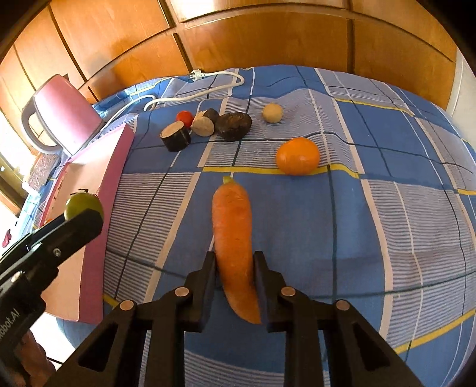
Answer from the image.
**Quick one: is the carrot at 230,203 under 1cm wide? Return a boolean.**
false

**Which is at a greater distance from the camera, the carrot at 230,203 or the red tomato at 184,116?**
the red tomato

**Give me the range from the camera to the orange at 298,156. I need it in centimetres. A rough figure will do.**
14cm

